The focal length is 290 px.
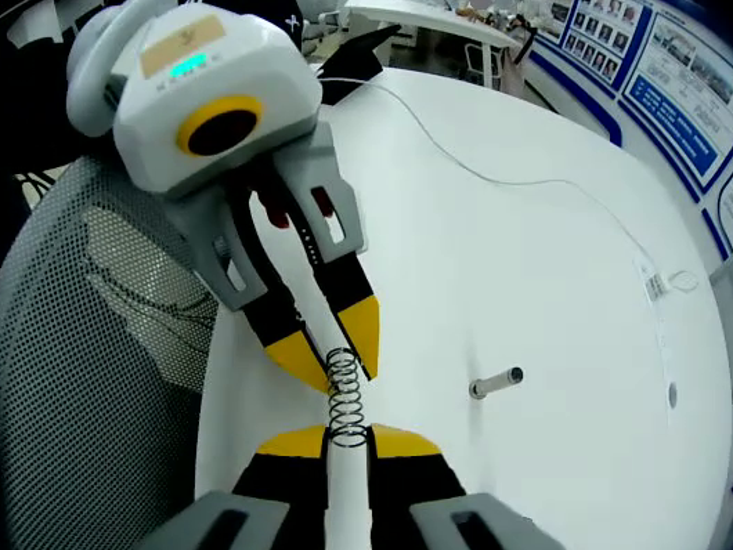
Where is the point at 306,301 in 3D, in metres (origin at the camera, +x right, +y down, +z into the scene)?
(-0.050, 0.022, 0.240)

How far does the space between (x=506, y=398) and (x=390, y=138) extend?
345 mm

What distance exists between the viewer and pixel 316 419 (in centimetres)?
19.3

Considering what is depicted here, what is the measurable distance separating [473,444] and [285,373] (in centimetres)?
16.0

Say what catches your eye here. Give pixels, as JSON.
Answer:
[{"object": "spring", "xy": [345, 395]}]

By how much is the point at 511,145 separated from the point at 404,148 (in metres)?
0.205

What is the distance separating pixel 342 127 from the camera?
0.378 metres

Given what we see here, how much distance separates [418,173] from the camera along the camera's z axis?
33.9cm

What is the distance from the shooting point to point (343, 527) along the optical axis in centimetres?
15.2

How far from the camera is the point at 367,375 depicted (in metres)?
0.147

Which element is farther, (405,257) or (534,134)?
(534,134)

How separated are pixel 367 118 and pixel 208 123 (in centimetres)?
38.8

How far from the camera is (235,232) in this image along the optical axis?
0.390ft

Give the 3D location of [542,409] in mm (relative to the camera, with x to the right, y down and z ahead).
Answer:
(162, 119, 209)

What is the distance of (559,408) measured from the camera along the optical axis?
0.210m

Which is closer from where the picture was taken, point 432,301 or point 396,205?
point 432,301

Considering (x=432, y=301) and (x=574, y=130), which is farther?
(x=574, y=130)

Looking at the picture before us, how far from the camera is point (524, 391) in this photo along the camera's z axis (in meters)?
0.217
